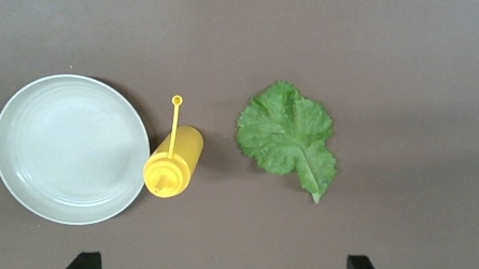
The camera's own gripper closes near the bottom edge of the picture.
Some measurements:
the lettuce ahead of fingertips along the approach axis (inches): 15
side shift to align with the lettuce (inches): right by 2
